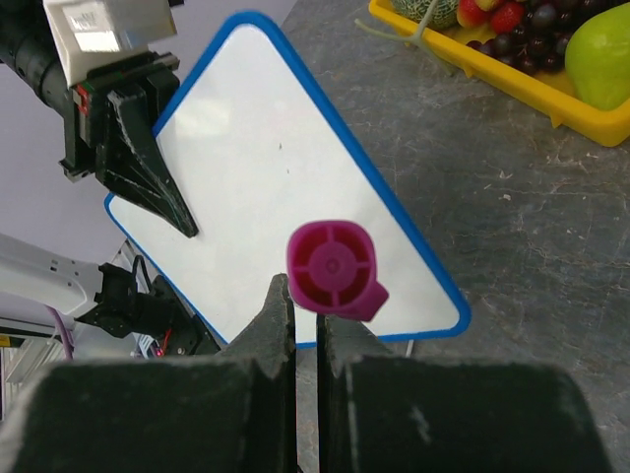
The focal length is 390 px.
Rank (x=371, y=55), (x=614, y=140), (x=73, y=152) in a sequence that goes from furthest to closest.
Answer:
(x=371, y=55) → (x=614, y=140) → (x=73, y=152)

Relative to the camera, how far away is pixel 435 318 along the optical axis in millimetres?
223

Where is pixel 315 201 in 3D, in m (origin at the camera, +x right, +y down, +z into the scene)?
(0.001, -0.020, 0.219)

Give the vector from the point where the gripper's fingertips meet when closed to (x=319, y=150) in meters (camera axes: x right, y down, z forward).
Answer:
(0.005, -0.063, 0.048)

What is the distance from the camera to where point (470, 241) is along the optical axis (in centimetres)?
38.2

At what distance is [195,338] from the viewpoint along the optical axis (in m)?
0.578

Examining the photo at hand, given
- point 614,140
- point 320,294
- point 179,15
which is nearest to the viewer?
point 320,294

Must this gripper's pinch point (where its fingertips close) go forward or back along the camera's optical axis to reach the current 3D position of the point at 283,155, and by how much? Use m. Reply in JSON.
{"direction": "forward", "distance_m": 0.062}

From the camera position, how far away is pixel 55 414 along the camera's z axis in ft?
0.104

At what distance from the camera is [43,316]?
32.21 inches

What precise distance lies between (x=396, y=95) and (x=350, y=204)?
36.6 cm

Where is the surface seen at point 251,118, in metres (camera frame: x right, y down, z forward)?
(-0.034, -0.064, 0.209)

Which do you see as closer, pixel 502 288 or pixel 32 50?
pixel 32 50

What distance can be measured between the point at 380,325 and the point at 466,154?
0.255m

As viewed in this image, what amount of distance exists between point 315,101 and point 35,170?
0.734 m

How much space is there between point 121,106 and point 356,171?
6.00 inches

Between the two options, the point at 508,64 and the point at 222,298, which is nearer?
the point at 222,298

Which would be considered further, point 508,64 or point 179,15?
point 179,15

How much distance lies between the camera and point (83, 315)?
517 millimetres

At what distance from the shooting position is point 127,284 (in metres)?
0.564

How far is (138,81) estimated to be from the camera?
24.6 cm

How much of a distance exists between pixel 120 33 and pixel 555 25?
1.255 ft

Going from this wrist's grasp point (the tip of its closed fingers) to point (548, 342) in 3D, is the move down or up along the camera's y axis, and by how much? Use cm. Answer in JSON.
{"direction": "down", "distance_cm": 6.8}

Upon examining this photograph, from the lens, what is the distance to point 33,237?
0.750 m

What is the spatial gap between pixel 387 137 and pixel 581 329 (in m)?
0.306

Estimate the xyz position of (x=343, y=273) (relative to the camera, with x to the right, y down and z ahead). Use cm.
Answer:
(0.6, 0.7, 7.9)

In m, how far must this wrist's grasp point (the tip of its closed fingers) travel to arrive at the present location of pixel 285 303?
0.037
